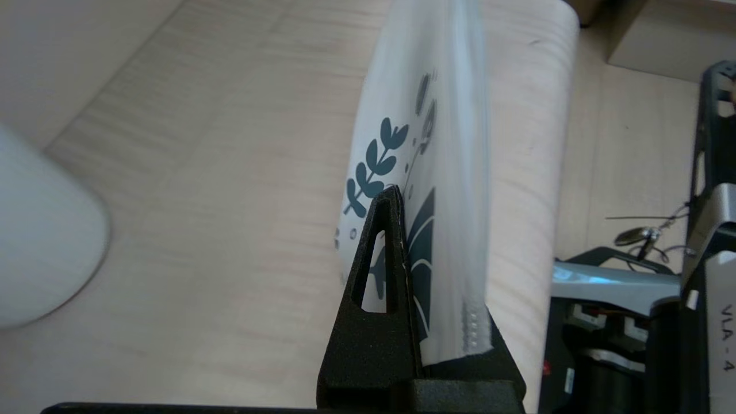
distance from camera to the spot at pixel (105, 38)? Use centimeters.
Roughly 29.9 centimeters.

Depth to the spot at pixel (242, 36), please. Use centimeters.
Looks like 32.7 centimeters.

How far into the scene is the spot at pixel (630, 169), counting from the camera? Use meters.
It's 1.188 meters away.

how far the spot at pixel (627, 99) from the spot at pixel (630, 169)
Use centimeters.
My estimate is 31.5 centimeters.

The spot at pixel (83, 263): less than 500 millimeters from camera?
yes

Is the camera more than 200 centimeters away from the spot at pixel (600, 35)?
no

